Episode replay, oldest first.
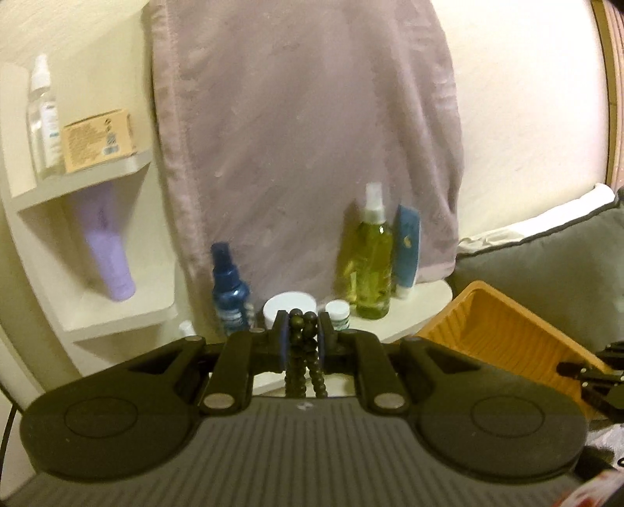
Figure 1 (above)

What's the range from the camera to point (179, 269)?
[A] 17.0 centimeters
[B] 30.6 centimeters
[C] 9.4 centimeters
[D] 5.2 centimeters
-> [B]
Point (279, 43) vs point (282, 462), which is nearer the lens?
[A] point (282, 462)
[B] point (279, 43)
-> [A]
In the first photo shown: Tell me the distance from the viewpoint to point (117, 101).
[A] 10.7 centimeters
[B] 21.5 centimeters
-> [B]
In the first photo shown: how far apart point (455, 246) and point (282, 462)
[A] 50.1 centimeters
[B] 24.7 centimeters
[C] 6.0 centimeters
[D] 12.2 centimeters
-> [A]
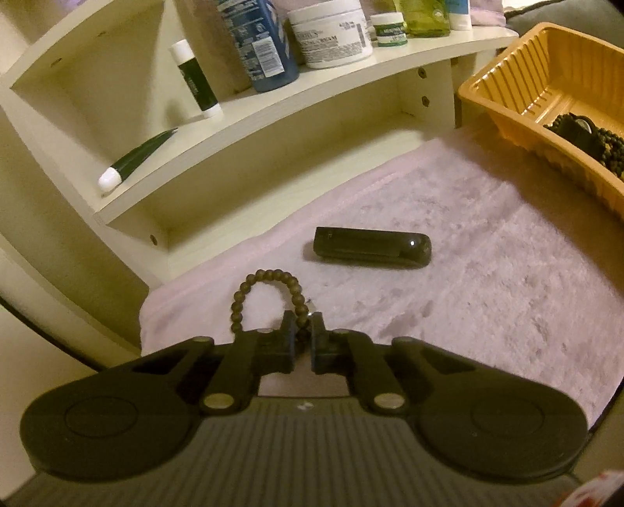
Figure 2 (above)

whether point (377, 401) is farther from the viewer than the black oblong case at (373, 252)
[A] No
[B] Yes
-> [A]
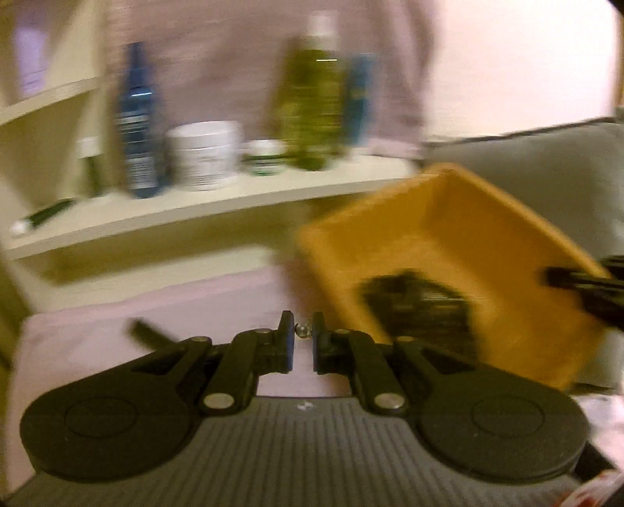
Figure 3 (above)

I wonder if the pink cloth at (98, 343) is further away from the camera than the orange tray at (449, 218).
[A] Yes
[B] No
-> [B]
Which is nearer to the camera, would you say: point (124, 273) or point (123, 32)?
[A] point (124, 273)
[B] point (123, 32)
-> [B]
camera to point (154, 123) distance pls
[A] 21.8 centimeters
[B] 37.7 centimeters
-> [A]
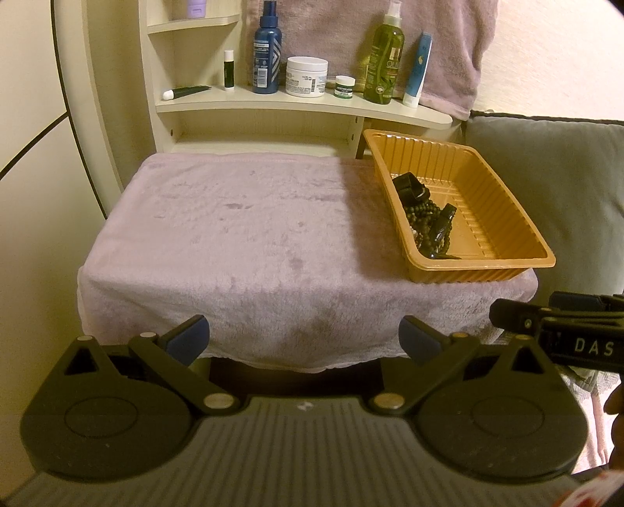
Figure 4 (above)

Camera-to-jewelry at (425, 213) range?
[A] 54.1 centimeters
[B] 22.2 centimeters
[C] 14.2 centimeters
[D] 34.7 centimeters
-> [D]
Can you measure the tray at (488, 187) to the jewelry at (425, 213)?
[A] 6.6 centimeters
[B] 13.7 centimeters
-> [B]
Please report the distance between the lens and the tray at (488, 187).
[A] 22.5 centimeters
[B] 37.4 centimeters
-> [B]
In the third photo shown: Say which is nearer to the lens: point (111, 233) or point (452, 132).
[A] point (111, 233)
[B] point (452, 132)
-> [A]
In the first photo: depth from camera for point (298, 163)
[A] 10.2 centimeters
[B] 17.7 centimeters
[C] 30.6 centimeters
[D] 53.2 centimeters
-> [C]
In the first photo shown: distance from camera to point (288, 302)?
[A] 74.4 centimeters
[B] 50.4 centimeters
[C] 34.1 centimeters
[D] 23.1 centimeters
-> [C]
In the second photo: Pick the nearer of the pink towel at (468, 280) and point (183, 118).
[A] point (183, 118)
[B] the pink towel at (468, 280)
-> [B]
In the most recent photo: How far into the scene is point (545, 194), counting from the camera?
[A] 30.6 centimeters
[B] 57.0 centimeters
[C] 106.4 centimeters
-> [A]
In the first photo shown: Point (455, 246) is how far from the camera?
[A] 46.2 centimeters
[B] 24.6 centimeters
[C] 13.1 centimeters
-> [A]
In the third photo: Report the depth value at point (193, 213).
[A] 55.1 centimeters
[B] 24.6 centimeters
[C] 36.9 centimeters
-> [B]
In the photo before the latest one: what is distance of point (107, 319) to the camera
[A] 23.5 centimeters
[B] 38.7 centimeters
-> [A]
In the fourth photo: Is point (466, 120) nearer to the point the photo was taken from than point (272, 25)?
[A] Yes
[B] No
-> [B]
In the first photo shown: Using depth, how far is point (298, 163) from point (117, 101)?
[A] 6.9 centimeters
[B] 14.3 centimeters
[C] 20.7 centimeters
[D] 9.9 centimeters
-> [C]
